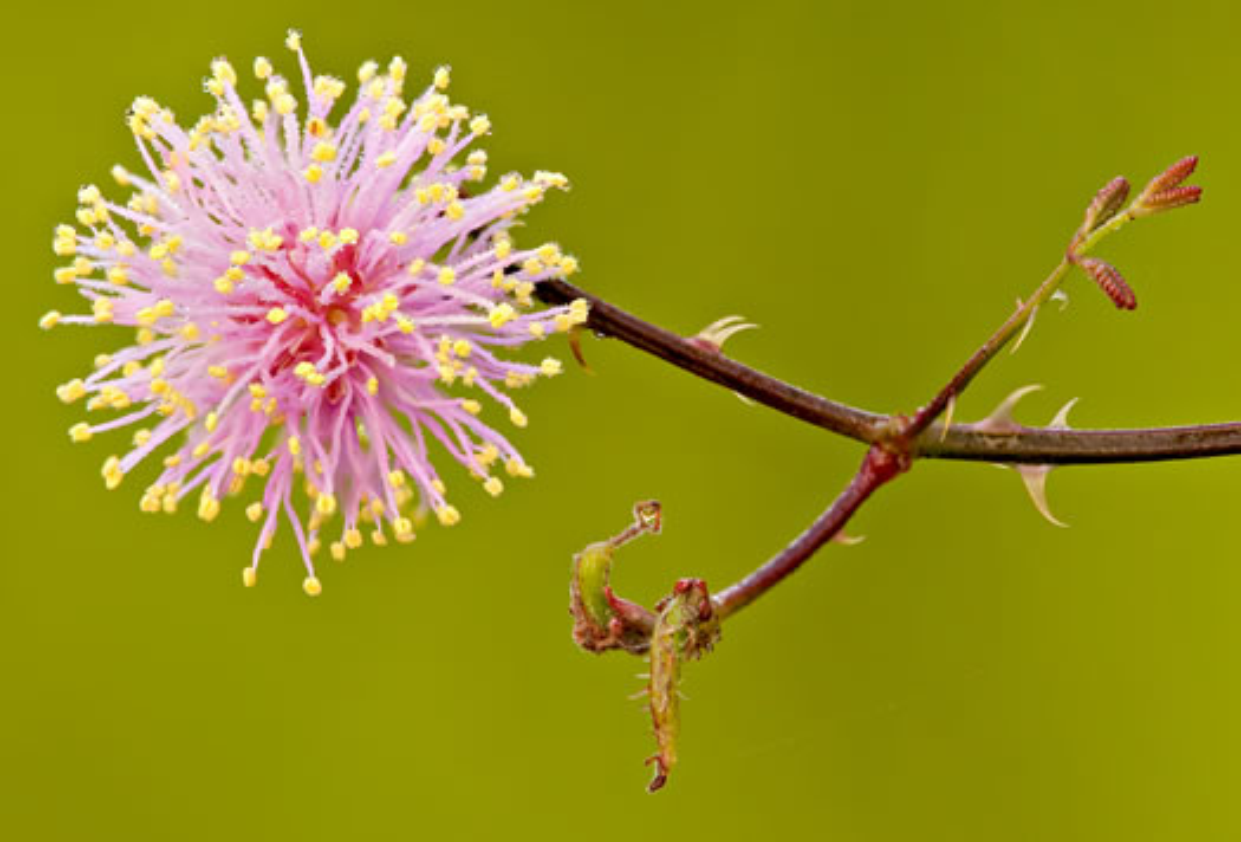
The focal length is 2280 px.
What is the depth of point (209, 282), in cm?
8.0
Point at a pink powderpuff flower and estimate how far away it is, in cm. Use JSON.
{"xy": [310, 303], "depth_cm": 8.0}
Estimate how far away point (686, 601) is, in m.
0.078
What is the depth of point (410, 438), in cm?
8.1
